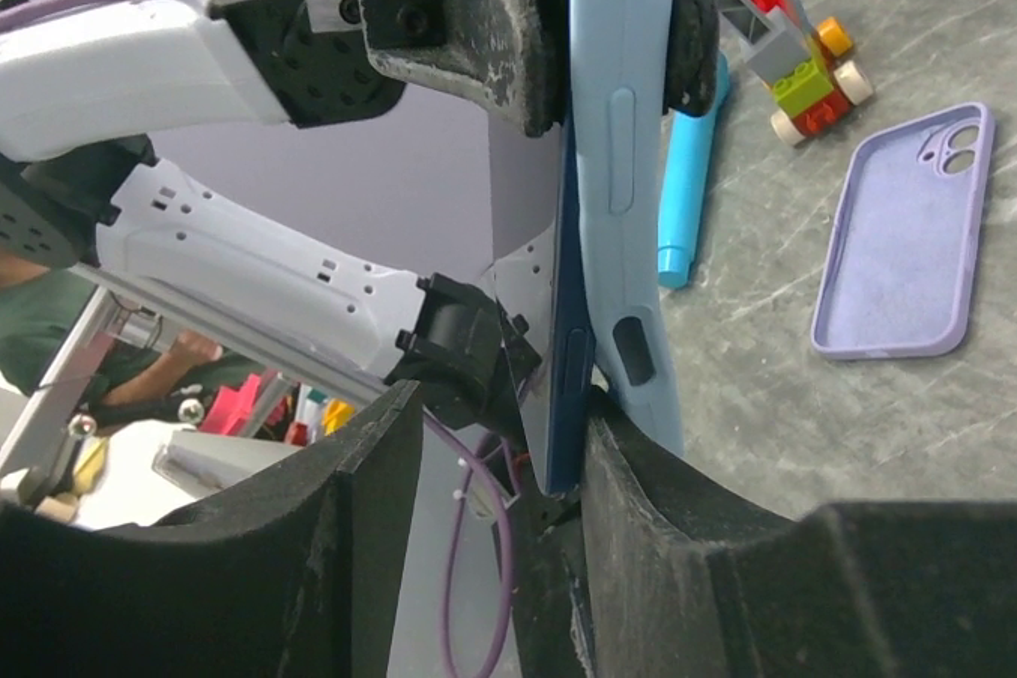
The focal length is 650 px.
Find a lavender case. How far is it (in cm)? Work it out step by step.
Position in the image: (893, 302)
Edges: (835, 221), (978, 240)
Apparent size = √((978 - 835)² + (240 - 221)²) = 144 px
Real size ≈ 8.1 cm
Depth = focal length · real size / apparent size = 650 · 8.1 / 144 = 36.6 cm
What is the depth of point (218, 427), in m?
1.337
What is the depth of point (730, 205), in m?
0.489
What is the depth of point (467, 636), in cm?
47.1
